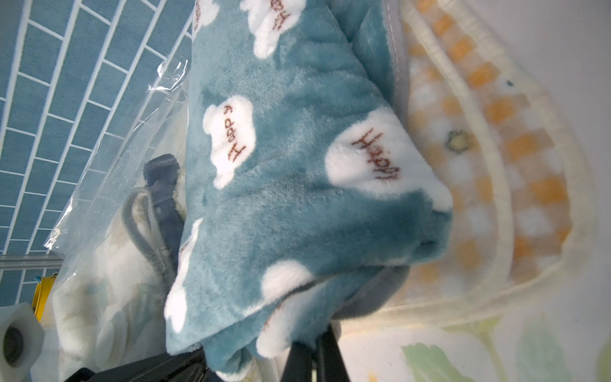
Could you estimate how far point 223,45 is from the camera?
18.4 cm

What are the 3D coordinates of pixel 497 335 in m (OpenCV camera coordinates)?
(0.108, 0.073, 0.122)

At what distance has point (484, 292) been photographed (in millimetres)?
125

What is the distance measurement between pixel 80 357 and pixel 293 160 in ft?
1.11

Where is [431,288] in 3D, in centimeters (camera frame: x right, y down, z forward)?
(7.9, 5.4, 13.6)

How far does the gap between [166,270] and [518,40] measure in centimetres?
34.4

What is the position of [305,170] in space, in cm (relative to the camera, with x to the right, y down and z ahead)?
(-0.1, -1.2, 10.9)

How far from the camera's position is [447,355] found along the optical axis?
0.13 meters

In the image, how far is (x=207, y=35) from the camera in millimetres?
202

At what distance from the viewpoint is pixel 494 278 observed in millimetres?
120

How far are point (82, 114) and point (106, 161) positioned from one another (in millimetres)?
132

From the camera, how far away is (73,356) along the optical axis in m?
0.25

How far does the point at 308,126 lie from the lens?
11.7 cm

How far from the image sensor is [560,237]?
109mm

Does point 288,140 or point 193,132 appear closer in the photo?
point 288,140

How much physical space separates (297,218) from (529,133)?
0.469ft

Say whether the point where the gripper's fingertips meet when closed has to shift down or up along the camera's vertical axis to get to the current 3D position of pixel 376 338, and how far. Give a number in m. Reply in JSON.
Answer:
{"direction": "down", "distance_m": 0.047}

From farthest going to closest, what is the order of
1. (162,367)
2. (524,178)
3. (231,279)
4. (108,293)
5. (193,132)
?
(108,293), (193,132), (162,367), (524,178), (231,279)

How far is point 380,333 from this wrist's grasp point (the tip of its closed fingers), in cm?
9.2

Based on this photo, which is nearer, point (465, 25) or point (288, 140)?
point (288, 140)

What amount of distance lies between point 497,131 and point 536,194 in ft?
0.13

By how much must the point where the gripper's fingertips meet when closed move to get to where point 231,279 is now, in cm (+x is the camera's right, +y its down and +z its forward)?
(-3.5, -1.6, 0.1)

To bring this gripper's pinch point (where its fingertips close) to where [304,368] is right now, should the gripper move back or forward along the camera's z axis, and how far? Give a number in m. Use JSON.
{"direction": "back", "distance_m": 0.031}

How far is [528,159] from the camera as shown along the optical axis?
0.12 meters

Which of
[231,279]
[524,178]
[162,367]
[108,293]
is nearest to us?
[231,279]

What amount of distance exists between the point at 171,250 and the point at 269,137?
18.8cm

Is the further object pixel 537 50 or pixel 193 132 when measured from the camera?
pixel 193 132
